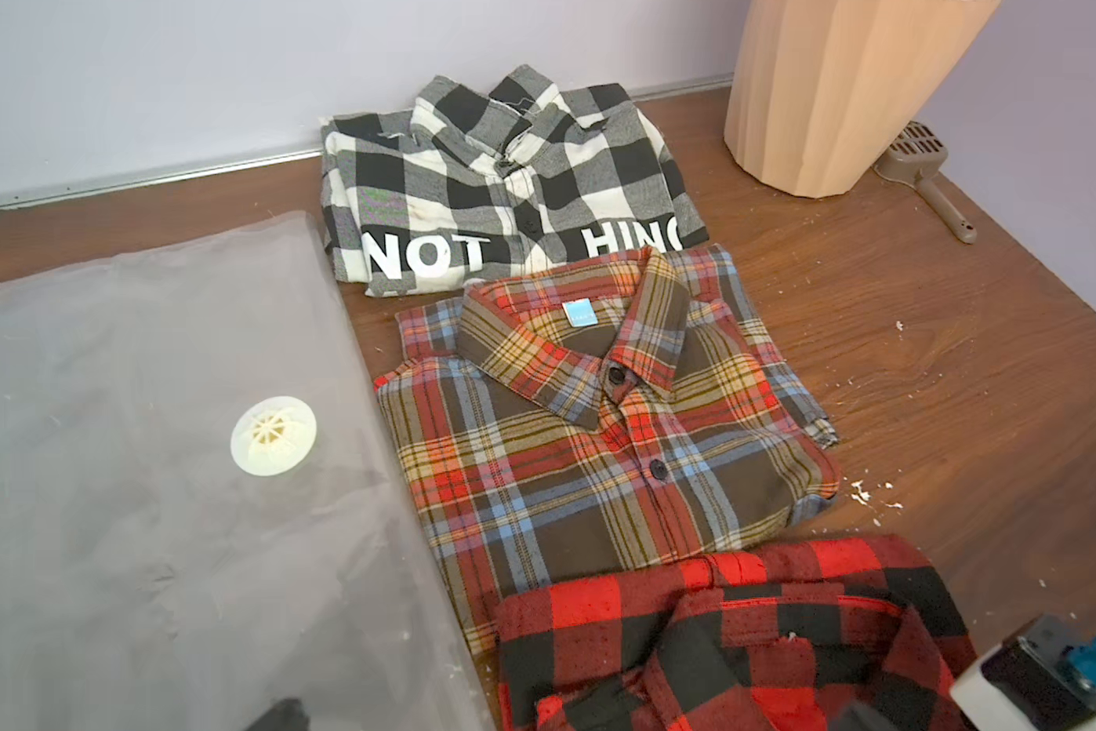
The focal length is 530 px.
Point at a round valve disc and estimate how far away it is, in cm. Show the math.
Position in the image: (274, 436)
Edge pixels: (257, 403), (290, 469)
Apparent span = √((290 - 257)² + (469 - 403)²) = 74 px
Actual span ≈ 5.1 cm
Depth = focal length · actual span / apparent span = 530 · 5.1 / 74 = 36.5 cm
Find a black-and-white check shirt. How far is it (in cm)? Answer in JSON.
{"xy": [501, 185], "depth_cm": 44.7}
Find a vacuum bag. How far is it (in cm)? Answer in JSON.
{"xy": [93, 522], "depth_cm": 31.0}
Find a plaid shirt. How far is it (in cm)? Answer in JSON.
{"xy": [607, 456], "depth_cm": 33.9}
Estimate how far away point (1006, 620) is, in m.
0.349
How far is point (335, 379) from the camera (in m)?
0.368
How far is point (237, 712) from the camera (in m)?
0.274
